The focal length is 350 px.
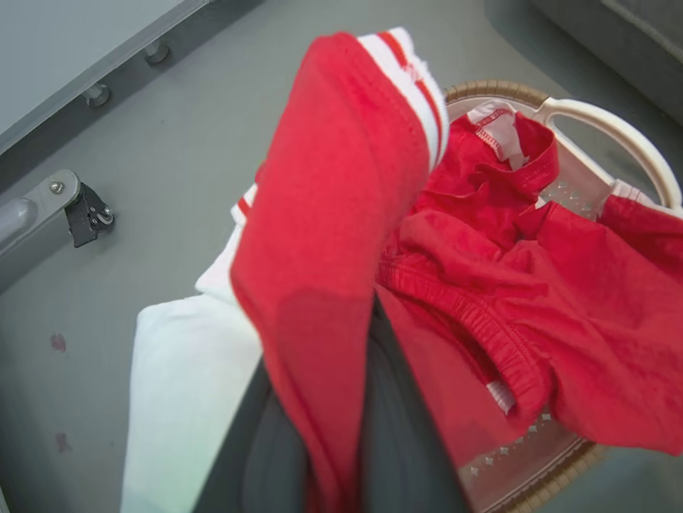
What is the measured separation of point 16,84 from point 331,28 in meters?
0.389

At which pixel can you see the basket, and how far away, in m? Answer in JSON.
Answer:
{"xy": [622, 135], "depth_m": 0.221}

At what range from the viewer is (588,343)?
6.98 inches

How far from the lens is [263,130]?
43.8 centimetres

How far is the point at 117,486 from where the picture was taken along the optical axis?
359mm

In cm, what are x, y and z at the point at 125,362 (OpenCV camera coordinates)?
(-24.9, 12.3, 38.9)

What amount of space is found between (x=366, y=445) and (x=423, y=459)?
1.0 centimetres

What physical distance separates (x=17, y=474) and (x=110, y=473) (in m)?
0.128

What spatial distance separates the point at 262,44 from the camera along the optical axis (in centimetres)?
47.0

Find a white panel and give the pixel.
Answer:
[188, 385]

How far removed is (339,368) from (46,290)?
51.8 cm

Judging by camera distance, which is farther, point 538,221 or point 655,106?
point 655,106

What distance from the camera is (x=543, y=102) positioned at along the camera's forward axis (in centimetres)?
24.8

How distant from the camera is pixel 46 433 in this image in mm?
380

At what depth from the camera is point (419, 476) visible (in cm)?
5.4

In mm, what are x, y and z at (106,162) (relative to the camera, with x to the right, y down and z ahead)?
(-323, -130, 453)

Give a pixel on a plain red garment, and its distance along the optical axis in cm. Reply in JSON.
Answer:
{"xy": [579, 313], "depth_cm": 19.0}

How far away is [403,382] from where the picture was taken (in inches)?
2.62

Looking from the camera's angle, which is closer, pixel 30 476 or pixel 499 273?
pixel 499 273
